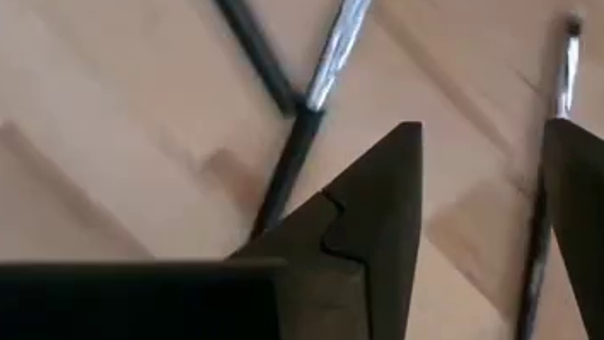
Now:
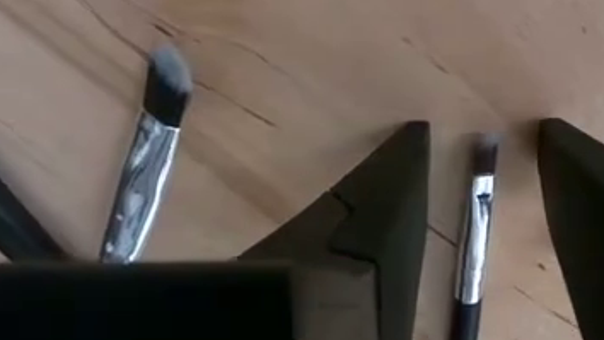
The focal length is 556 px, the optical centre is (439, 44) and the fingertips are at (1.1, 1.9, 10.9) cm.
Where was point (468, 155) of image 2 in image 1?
[564, 25]
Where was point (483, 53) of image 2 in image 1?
out of view
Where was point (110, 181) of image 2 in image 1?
[321, 33]
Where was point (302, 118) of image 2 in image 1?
out of view
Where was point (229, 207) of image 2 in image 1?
[394, 58]
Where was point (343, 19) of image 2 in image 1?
out of view
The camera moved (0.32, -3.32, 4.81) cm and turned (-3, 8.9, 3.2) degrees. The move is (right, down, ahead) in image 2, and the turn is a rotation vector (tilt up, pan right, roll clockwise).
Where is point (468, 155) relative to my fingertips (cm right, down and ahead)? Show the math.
In image 1: (564, 25)
Lens distortion: small
Without the rotation = (564, 25) rotated by (3, -8.9, -3.2) degrees = (474, -8)
Shift in y = -8 - 155 = -163 px
Pixels from centre = -8 - 44 = -52 px
Depth = (focal length × move down - pixels from centre × move ahead) / shift = (556 × (-3.32) - (-52) × 4.81) / (-163) = (-1845.92 - (-250.12)) / (-163) = -1595.8 / (-163) = 9.8 cm
Right of the camera = (x - centre x) × depth / focal length = (468 - 439) × 9.8 / 556 = 0.5 cm
Down from the camera = (y - centre y) × depth / focal length = (155 - 44) × 9.8 / 556 = 2.0 cm
From the fingertips = (right, down, depth) - fingertips = (0.5, 2.0, 9.8) - (1.1, 1.9, 10.9) = (-0.6, 0.1, -1.1) cm
Would the fingertips close on that exact spot? yes
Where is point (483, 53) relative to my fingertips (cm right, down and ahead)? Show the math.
In image 1: out of view, so can't triangulate
Depth by eye ≈ 9.6 cm
Right of the camera = (x - centre x) × depth / focal length = (483 - 439) × 9.6 / 556 = 0.8 cm
Down from the camera = (y - centre y) × depth / focal length = (53 - 44) × 9.6 / 556 = 0.2 cm
From the fingertips = (right, down, depth) - fingertips = (0.8, 0.2, 9.6) - (1.1, 1.9, 10.9) = (-0.3, -1.7, -1.3) cm
Would the fingertips close on that exact spot? no
